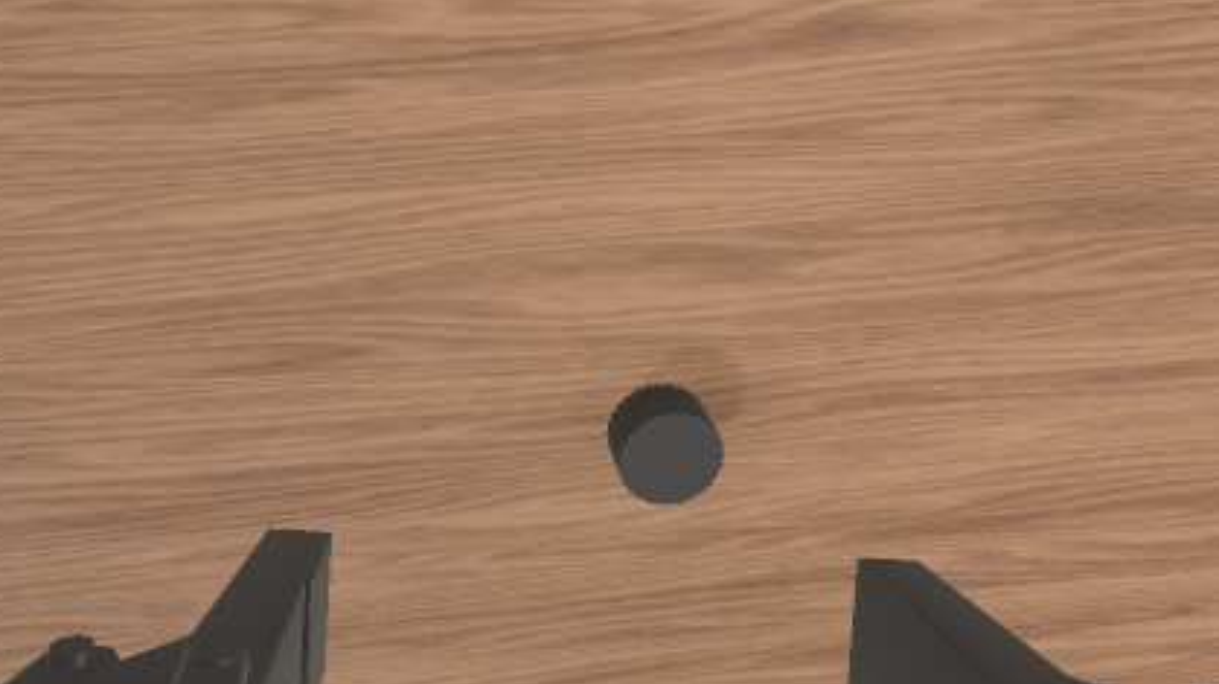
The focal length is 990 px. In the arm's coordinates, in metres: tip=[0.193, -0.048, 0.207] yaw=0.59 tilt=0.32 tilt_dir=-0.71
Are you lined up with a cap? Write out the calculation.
Cap: at (664, 443)
Going straight down, the gripper lands at: (475, 167)
Offset right in the image ≈ 0.079 m
Offset up in the image ≈ -0.105 m
Image right, in the arm's axes = (cos(yaw), sin(yaw)) = (cos(0.59), sin(0.59)) = (0.831, 0.556)
Image up, in the arm's axes = (-sin(yaw), cos(yaw)) = (-0.556, 0.831)
Move = offset right × image right + offset up × image up = 0.079 × (0.831, 0.556) + (-0.105) × (-0.556, 0.831) = (0.124, -0.043) m
Target = tip + move = (0.193, -0.048) + (0.124, -0.043) = (0.317, -0.091) m
Distance to move = √(0.124² + (-0.043)²) = 0.131 m
Lined up (within 0.02 m)? 0.131 ≥ 0.02, so no
